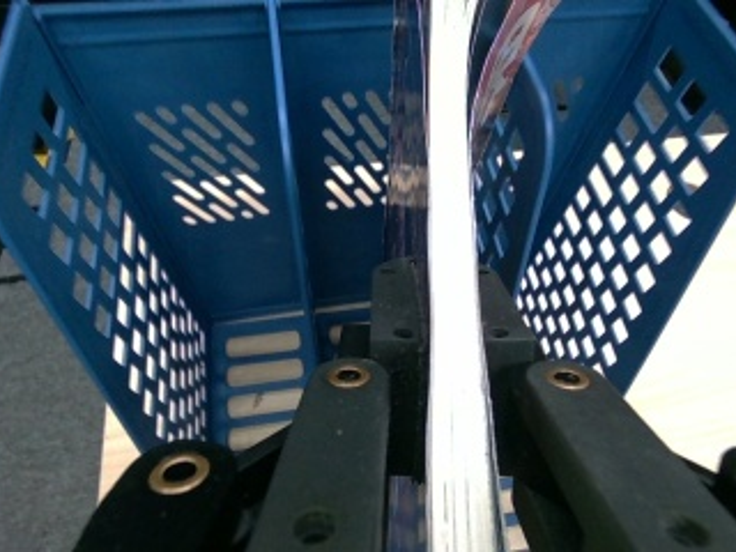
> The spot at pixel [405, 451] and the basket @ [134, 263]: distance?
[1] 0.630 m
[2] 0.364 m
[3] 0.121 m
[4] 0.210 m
4
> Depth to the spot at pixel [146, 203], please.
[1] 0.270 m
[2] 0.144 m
1
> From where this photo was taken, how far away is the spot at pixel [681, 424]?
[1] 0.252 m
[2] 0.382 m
2
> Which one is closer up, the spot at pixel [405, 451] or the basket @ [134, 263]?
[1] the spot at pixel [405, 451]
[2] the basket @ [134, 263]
1
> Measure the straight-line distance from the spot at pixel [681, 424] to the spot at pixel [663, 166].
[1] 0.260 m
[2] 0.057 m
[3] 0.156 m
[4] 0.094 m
1
